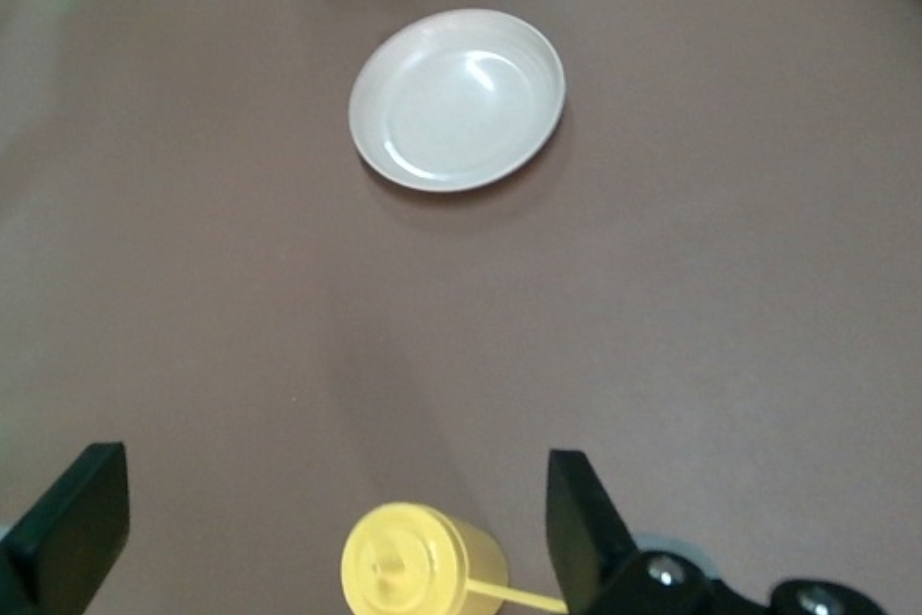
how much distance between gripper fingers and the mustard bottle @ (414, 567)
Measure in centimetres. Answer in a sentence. The distance separating the mustard bottle @ (414, 567) from the fingertips is 21.1 centimeters.
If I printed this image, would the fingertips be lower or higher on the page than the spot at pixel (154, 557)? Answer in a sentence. The fingertips are higher in the image.
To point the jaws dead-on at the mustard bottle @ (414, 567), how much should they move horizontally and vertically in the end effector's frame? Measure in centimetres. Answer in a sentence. In the gripper frame, pointing the fingers straight at the mustard bottle @ (414, 567) calls for a shift of 2.4 centimeters to the right and 13.4 centimeters down.
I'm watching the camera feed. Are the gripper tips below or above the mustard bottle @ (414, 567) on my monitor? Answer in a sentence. The gripper tips appear above the mustard bottle @ (414, 567) in the photo.
